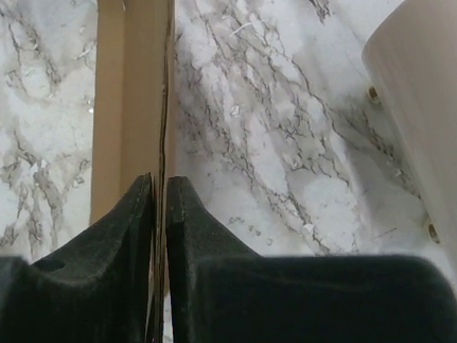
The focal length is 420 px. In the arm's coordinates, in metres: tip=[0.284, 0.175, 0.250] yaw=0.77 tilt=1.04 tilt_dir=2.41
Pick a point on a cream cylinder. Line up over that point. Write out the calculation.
Cream cylinder: pixel (440, 59)
Spot straight below the gripper: (199, 191)
Offset right in the picture ≈ 0.130 m
Offset up in the picture ≈ 0.061 m
Picture right, in the arm's axes = (cos(yaw), sin(yaw)) = (cos(0.77), sin(0.77)) = (0.718, 0.696)
Picture up, in the arm's axes = (-sin(yaw), cos(yaw)) = (-0.696, 0.718)
Move = offset right · picture right + offset up · picture up = 0.130 · (0.718, 0.696) + 0.061 · (-0.696, 0.718) = (0.051, 0.134) m
Target = tip + move = (0.284, 0.175) + (0.051, 0.134) = (0.335, 0.309) m
Distance to move = √(0.051² + 0.134²) = 0.143 m
Lined up already (within 0.02 m)? 0.143 ≥ 0.02, so no
